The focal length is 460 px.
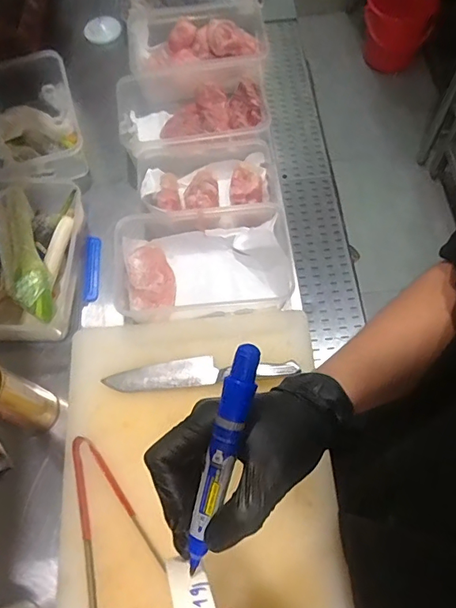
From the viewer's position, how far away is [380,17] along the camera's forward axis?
1.823m

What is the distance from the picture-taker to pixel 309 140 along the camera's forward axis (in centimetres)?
182.2

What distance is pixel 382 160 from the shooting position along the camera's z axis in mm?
1556

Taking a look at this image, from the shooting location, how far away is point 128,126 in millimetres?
819

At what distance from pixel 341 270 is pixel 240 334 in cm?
104.8

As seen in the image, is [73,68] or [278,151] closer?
[73,68]

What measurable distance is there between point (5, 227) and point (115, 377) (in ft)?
0.905

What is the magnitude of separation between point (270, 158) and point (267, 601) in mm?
633

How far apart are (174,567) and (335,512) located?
335 mm

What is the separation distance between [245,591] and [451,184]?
1.383 meters

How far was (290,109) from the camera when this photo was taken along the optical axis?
6.261 ft

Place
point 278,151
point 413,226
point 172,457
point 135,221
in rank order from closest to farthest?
point 172,457
point 135,221
point 413,226
point 278,151

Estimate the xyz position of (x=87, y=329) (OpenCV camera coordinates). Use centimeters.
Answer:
(-20.8, 3.8, 68.6)

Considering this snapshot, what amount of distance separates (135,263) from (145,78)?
0.367 meters

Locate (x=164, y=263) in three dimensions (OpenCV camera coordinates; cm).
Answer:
(-9.7, -6.3, 70.4)

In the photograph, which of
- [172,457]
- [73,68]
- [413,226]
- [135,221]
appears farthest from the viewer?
[413,226]

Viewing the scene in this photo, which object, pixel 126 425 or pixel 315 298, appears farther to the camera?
pixel 315 298

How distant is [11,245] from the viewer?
0.670 meters

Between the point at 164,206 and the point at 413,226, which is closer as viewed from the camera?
the point at 164,206

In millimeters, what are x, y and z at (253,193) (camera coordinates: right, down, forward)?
(41, -177, 731)

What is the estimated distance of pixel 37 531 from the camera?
60.4 cm

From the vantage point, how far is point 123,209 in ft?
2.551

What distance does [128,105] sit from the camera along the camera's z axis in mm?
858
